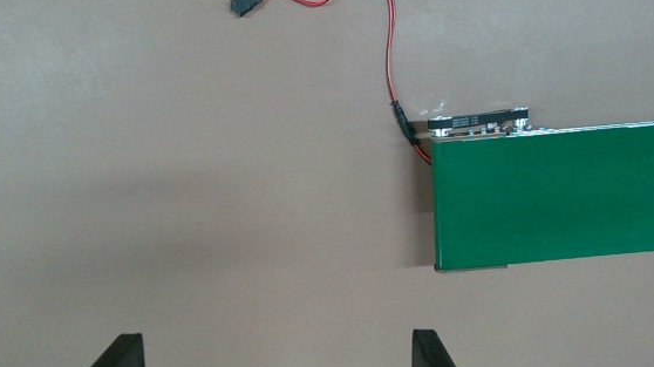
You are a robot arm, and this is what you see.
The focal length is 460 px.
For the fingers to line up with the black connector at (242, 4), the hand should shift 2.7 in to the left.
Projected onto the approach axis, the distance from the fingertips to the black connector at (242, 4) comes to 14.9 in.
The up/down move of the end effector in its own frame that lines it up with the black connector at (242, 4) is 8.7 in up.
